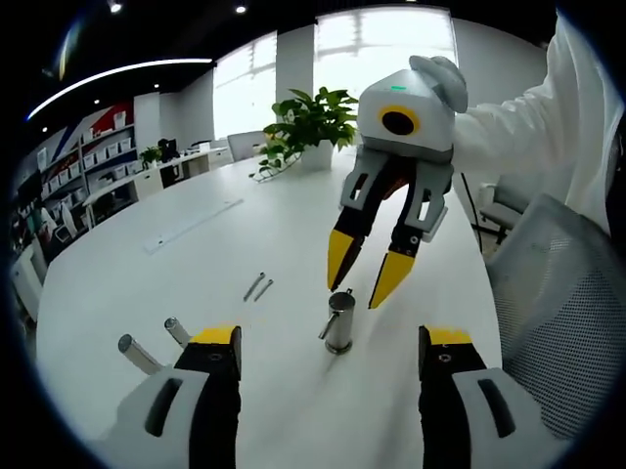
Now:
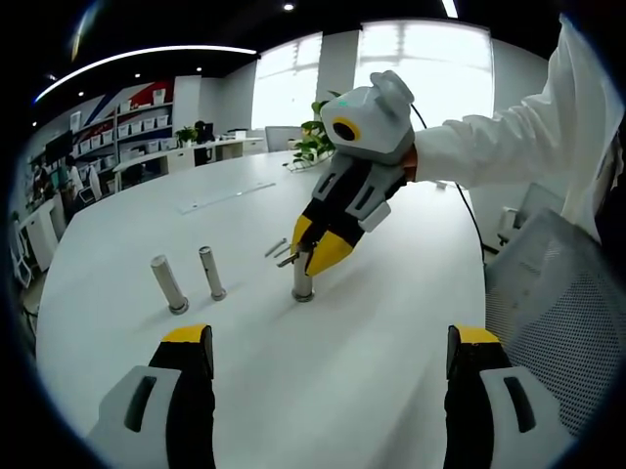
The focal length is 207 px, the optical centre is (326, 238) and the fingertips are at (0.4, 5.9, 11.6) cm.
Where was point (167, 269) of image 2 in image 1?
[136, 347]
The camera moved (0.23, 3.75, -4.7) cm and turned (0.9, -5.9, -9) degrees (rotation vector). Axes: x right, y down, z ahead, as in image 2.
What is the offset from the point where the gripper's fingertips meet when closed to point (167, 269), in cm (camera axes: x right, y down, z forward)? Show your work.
Match in image 1: (136, 347)
Lens distortion: too large to triangulate
Depth ≈ 15.8 cm
Right of the camera ≈ -15.5 cm
Down from the camera ≈ 3.1 cm
From the fingertips = (right, down, depth) − fingertips = (-15.5, 3.1, 15.8) − (0.4, 5.9, 11.6) = (-15.9, -2.8, 4.2) cm
Between the fingers? no
